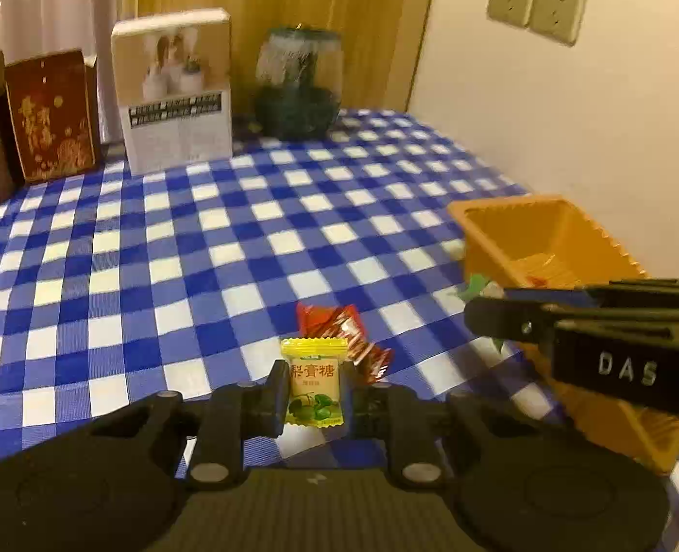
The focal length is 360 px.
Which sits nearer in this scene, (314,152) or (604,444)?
(604,444)

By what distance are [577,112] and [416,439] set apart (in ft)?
1.707

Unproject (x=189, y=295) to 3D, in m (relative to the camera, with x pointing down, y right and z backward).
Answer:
(0.015, -0.115, -0.262)

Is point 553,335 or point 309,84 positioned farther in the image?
point 309,84

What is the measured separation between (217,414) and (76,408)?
17.1 centimetres

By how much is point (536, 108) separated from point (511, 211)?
0.261m

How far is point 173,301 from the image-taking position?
0.255 m

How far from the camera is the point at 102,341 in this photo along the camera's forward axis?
0.705ft

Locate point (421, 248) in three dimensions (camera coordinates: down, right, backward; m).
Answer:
(-0.027, 0.080, -0.348)

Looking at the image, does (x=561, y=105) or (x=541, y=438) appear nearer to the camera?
(x=541, y=438)

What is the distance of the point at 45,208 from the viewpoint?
30.8cm

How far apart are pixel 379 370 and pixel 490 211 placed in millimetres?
180

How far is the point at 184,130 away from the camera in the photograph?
0.374 meters

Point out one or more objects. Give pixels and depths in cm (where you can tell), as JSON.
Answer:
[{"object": "red-brown wrapped snack", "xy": [345, 333]}, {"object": "yellow candy", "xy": [314, 383], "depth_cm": 14.7}, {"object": "tray", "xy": [510, 231], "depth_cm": 33.4}]

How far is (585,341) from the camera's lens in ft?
0.282

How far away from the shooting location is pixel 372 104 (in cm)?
64.2

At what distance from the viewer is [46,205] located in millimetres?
311

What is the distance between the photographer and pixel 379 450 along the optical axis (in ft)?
0.647
